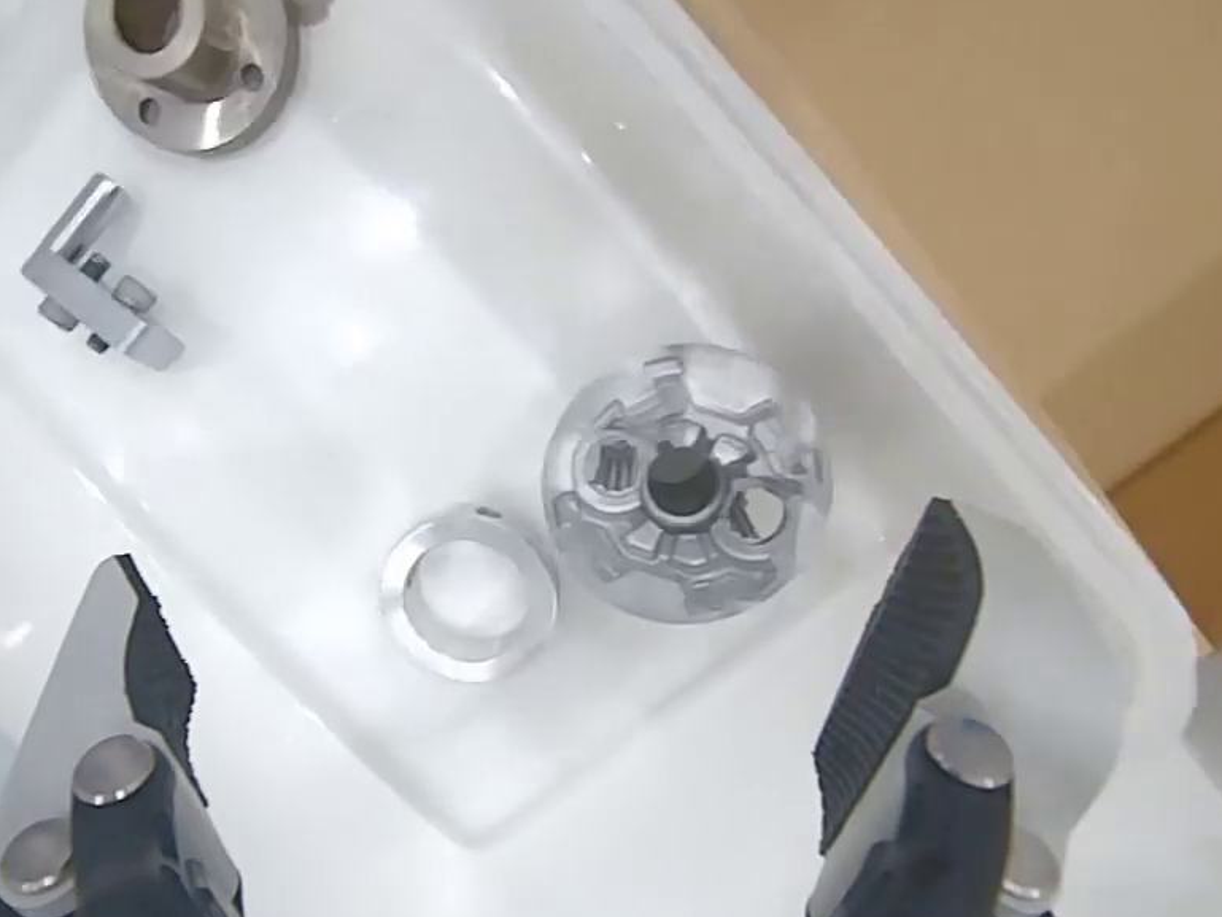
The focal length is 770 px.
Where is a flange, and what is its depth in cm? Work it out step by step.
Pixel: (188, 34)
Edges: (85, 33), (297, 33)
Span in the image = 297 - 85 = 212 px
Real span ~ 5.5 cm
Depth = focal length * real span / span in the image = 770 * 5.5 / 212 = 20.0 cm
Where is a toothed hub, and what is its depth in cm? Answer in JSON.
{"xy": [692, 506], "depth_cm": 16.8}
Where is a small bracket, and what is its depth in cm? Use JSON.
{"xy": [97, 275], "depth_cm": 21.3}
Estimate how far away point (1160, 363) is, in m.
0.183
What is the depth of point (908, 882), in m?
0.070
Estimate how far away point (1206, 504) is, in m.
0.162
